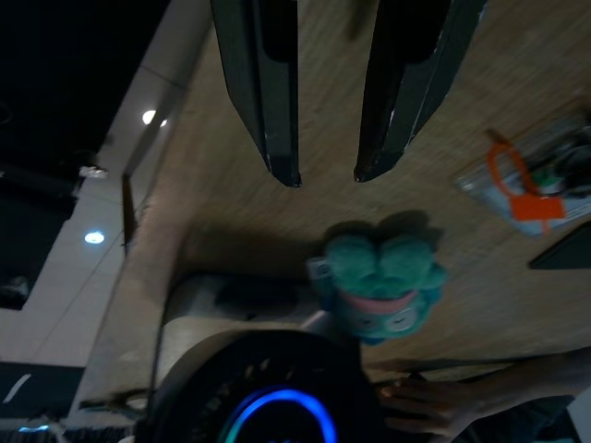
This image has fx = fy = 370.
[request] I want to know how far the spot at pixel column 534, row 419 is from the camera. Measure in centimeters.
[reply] 66.5
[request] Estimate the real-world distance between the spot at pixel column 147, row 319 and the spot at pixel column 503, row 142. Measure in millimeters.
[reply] 305
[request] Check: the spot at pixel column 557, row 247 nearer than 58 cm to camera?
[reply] yes
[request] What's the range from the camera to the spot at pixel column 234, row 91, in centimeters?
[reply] 7.6
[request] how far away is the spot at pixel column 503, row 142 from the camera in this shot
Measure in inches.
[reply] 7.4
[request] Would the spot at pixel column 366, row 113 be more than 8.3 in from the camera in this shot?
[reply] no
